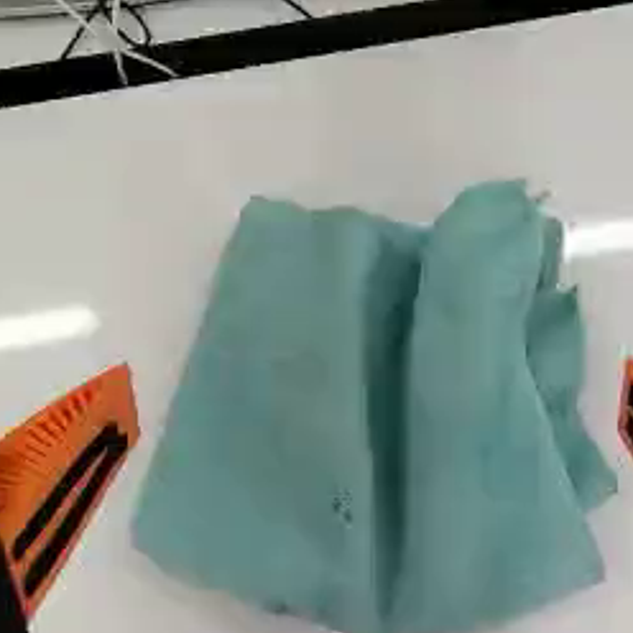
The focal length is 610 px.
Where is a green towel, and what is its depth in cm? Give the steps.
Position in the image: (379, 465)
Opposite edges: (165, 434), (575, 407)
Size in the image = √((575 − 165)² + (434 − 407)²) = 411 px
Physical size ≈ 19.8 cm
Distance from the camera = focal length × physical size / size in the image = 610 × 19.8 / 411 = 29.4 cm
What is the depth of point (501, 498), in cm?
27.2
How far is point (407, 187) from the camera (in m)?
0.362
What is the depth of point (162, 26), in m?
0.403
